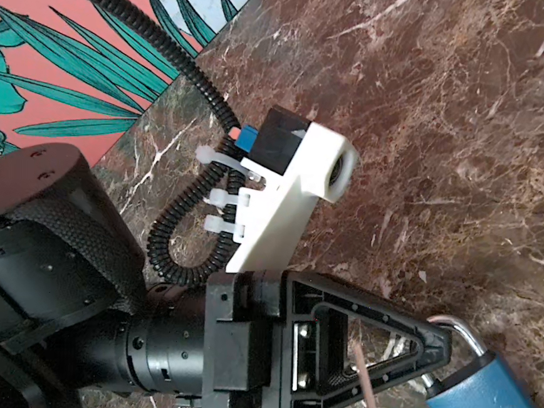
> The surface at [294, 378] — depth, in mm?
187 millimetres
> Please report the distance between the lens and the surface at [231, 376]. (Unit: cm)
17.8 centimetres
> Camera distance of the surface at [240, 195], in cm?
22.3 centimetres
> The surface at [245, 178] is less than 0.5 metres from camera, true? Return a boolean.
True
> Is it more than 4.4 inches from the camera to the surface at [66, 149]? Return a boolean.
True
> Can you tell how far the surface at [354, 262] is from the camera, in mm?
298 millimetres
